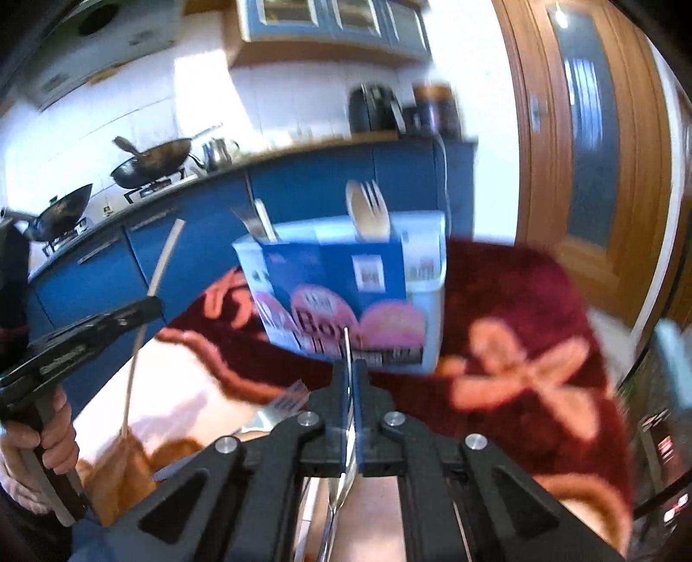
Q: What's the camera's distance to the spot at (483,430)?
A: 16.0 cm
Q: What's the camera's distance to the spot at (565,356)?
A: 19.9 cm
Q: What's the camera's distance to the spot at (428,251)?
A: 21.9 cm
